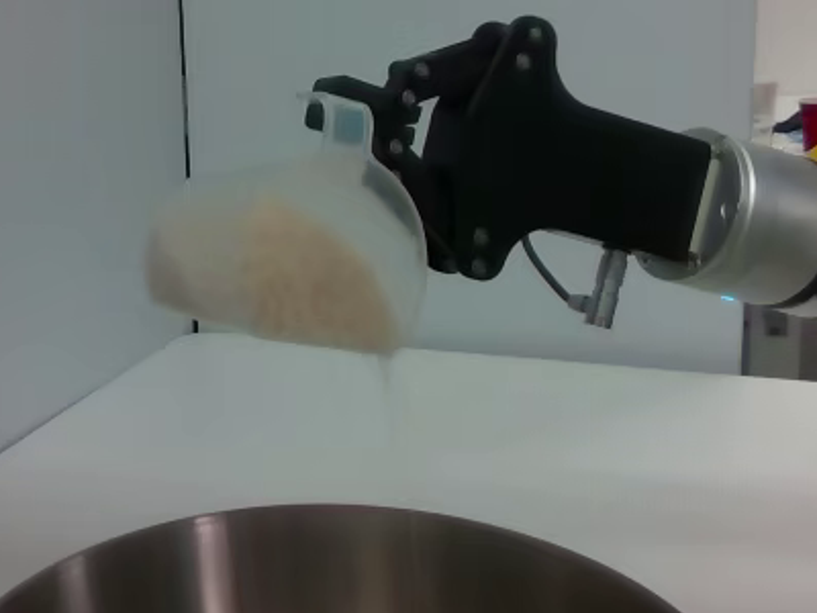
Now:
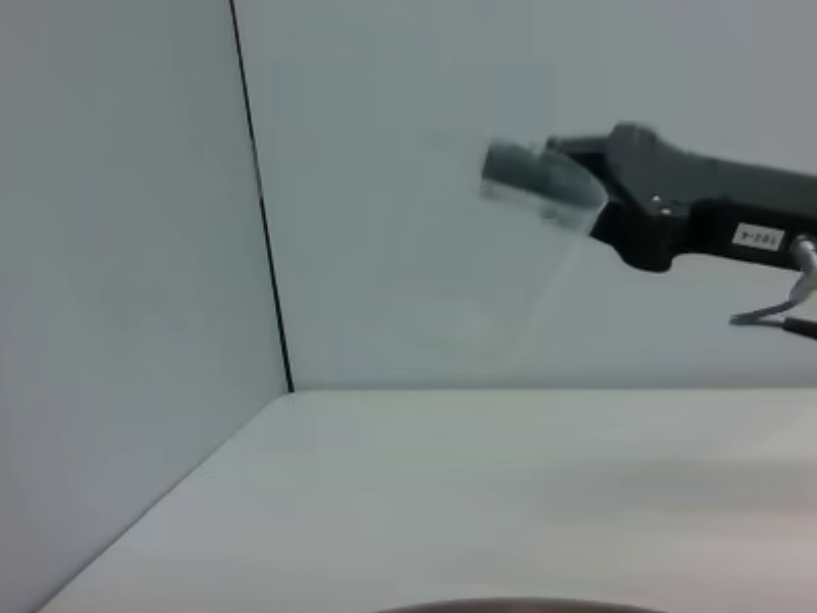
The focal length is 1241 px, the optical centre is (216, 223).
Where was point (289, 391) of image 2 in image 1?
[192, 332]
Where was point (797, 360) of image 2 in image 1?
[676, 345]
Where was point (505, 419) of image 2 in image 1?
[395, 375]
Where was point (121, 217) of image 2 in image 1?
[41, 138]
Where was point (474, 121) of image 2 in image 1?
hidden
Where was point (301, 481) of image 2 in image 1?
[192, 414]
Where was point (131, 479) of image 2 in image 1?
[25, 395]
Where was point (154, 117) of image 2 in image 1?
[85, 44]
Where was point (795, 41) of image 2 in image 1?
[708, 39]
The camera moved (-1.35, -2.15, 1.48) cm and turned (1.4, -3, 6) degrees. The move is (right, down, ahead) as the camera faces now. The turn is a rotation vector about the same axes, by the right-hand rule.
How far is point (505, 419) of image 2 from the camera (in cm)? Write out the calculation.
Same point in image 1: (395, 375)
Lens distortion: small
Corrected for the turn = (395, 375) rotated by (-1.4, 3, -6) degrees = (479, 384)
Disparity in y = 384 − 419 = -35 px
Pixels from centre = 384 − 223 = 161 px
Depth = (focal length × move down − pixels from centre × move ahead) / disparity = (1241 × (-2.15) − 161 × 1.48) / (-35) = (-2668.15 − 238.28) / (-35) = -2906.43 / (-35) = 83.0 cm
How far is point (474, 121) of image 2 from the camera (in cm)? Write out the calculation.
Same point in image 1: hidden, so can't triangulate
Estimated depth ≈ 87.2 cm
